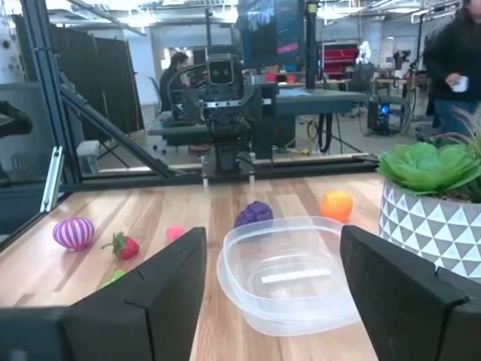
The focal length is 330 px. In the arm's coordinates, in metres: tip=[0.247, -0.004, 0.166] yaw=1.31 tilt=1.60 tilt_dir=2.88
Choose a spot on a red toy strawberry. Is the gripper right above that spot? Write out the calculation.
Red toy strawberry: at (125, 246)
Where the gripper would land: below the picture
Gap right in the picture ≈ -0.175 m
Gap up in the picture ≈ 0.308 m
Picture right, in the arm's axes = (cos(yaw), sin(yaw)) = (cos(1.31), sin(1.31)) = (0.258, 0.966)
Picture up, in the arm's axes = (-sin(yaw), cos(yaw)) = (-0.966, 0.258)
Move = gap right · picture right + gap up · picture up = -0.175 · (0.258, 0.966) + 0.308 · (-0.966, 0.258) = (-0.343, -0.090) m
Goal = tip + move = (0.247, -0.004) + (-0.343, -0.090) = (-0.096, -0.094) m
Distance to move = √((-0.343)² + (-0.090)²) = 0.355 m
Lined up (within 0.02 m)? 0.355 ≥ 0.02, so no
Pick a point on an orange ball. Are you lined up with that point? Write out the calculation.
Orange ball: at (337, 205)
Where the gripper would land: below the picture
Gap right in the picture ≈ 0.145 m
Gap up in the picture ≈ 0.393 m
Picture right, in the arm's axes = (cos(yaw), sin(yaw)) = (cos(1.31), sin(1.31)) = (0.258, 0.966)
Picture up, in the arm's axes = (-sin(yaw), cos(yaw)) = (-0.966, 0.258)
Move = gap right · picture right + gap up · picture up = 0.145 · (0.258, 0.966) + 0.393 · (-0.966, 0.258) = (-0.342, 0.241) m
Goal = tip + move = (0.247, -0.004) + (-0.342, 0.241) = (-0.095, 0.237) m
Distance to move = √((-0.342)² + 0.241²) = 0.418 m
Lined up (within 0.02 m)? 0.418 ≥ 0.02, so no
